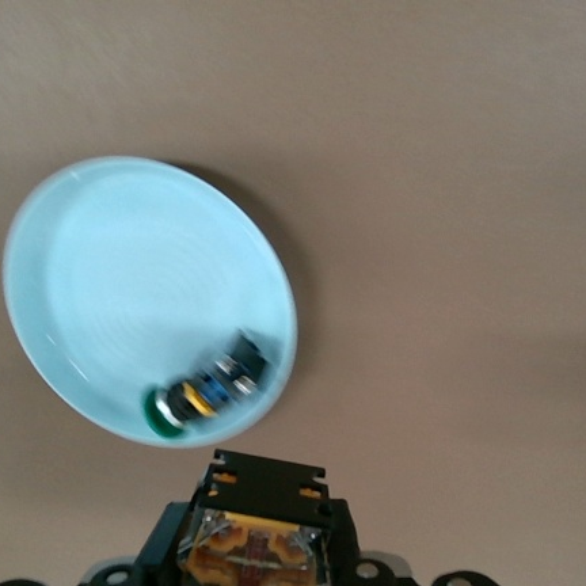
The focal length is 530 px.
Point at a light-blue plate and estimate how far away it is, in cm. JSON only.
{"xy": [109, 271], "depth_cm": 32.9}
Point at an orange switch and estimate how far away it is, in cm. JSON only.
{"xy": [257, 554], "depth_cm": 12.5}
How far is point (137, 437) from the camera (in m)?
0.35
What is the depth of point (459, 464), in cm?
34.0
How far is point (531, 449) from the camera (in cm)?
32.7
